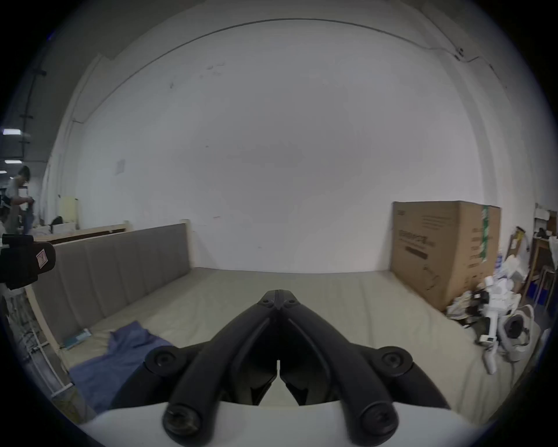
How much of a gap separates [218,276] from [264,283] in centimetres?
33.9

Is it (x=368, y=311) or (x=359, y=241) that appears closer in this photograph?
(x=368, y=311)

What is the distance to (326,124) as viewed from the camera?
968mm

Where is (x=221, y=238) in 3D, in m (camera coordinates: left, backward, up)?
(0.414, -1.147, -0.106)

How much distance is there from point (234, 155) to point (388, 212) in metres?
1.15

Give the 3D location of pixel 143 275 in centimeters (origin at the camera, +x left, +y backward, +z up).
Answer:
(73.2, -66.8, -27.7)

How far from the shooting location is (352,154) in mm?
971

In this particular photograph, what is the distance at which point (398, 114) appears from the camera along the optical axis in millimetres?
863

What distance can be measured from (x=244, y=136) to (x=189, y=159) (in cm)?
47.7

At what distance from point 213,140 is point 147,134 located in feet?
2.87

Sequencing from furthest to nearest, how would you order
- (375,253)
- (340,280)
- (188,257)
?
1. (188,257)
2. (375,253)
3. (340,280)

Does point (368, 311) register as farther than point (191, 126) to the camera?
No

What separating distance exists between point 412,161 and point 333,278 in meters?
1.03

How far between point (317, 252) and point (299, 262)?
139 mm

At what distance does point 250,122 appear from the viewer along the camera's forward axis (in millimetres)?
1035

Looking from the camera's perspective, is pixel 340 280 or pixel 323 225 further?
pixel 323 225

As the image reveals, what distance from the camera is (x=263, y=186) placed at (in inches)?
42.22

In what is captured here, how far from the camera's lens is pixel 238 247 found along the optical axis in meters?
1.14

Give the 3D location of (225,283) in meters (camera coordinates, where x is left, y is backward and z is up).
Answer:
(0.325, -0.926, -0.358)

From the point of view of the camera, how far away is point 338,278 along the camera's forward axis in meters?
0.96

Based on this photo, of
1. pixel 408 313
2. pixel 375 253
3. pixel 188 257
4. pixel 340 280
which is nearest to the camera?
pixel 408 313

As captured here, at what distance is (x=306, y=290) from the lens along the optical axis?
827 millimetres

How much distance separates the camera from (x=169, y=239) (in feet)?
3.02
